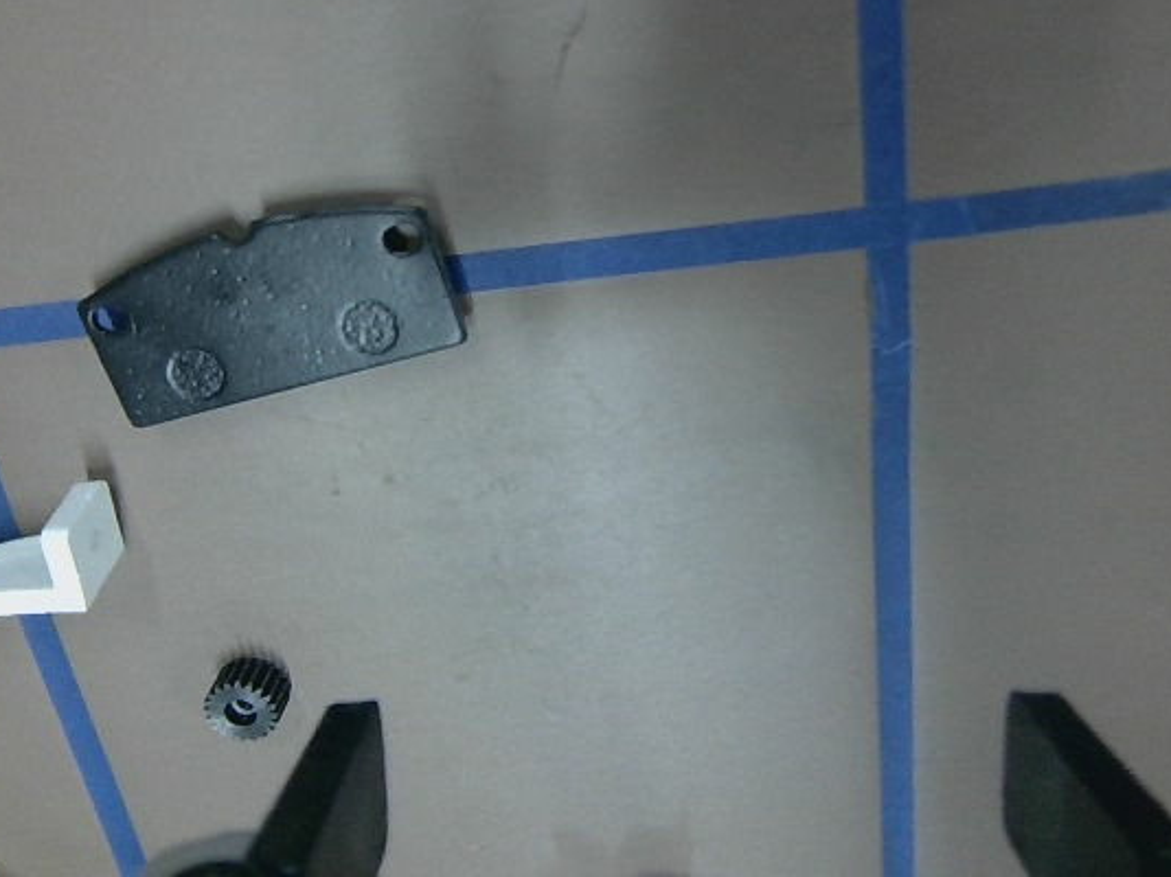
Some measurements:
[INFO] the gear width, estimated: 21 mm
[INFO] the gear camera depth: 292 mm
